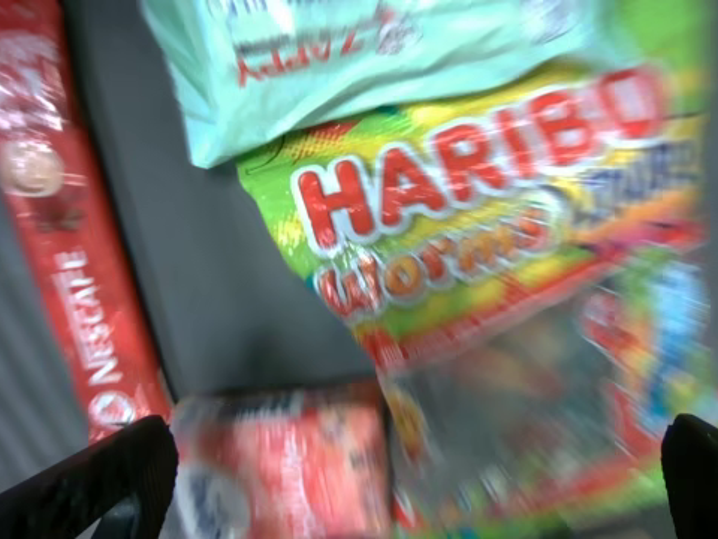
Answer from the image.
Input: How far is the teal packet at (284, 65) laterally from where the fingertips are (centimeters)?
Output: left 3.8
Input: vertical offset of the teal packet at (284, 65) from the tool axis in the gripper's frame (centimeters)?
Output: up 6.5
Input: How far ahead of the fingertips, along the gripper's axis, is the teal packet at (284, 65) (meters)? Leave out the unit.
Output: 0.073
